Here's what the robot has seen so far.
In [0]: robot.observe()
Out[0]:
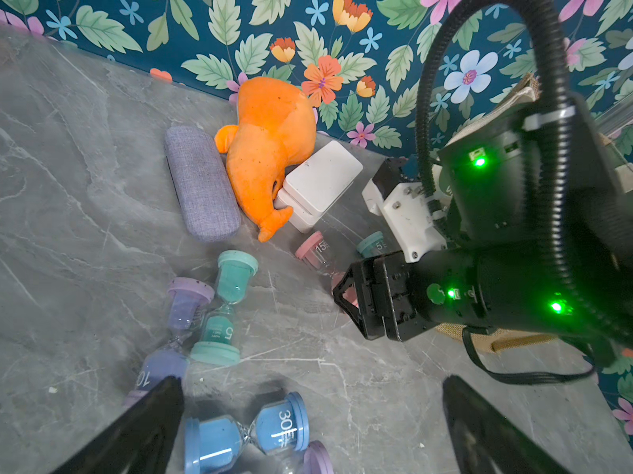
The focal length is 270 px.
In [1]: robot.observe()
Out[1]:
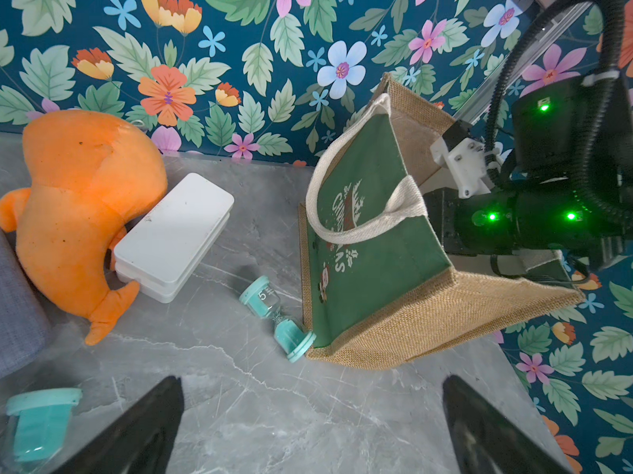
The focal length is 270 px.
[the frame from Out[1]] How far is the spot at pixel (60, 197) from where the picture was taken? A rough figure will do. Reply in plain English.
That's 247 mm.

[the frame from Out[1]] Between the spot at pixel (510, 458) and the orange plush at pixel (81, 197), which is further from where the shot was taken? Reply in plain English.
The orange plush at pixel (81, 197) is more distant.

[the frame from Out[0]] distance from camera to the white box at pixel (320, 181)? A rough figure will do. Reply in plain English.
Approximately 365 mm.

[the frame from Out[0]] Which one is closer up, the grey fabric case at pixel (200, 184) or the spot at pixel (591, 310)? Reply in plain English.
The nearer one is the spot at pixel (591, 310).

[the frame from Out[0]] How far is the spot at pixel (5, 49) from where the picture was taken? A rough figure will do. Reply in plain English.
Roughly 325 mm.

